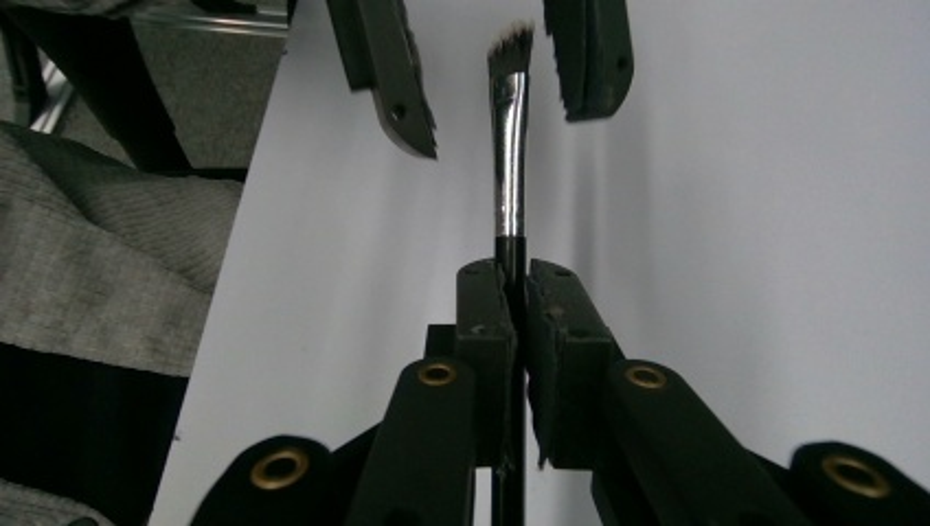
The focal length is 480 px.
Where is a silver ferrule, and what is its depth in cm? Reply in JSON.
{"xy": [507, 86], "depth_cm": 9.6}
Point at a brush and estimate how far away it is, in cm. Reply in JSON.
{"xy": [507, 55], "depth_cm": 9.8}
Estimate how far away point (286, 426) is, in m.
0.193
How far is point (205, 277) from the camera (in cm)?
32.4
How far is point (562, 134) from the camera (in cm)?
24.9
